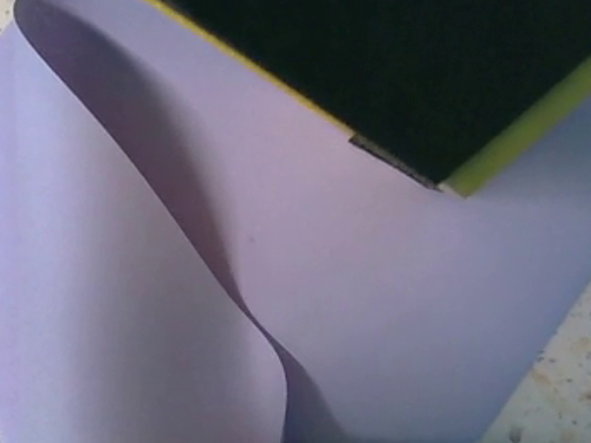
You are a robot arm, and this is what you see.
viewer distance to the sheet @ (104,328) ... 10.0 cm
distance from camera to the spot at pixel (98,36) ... 11.0 cm
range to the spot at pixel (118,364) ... 10.0 cm
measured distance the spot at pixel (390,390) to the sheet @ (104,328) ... 4.5 cm
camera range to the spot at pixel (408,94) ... 5.4 cm
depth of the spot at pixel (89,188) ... 10.3 cm
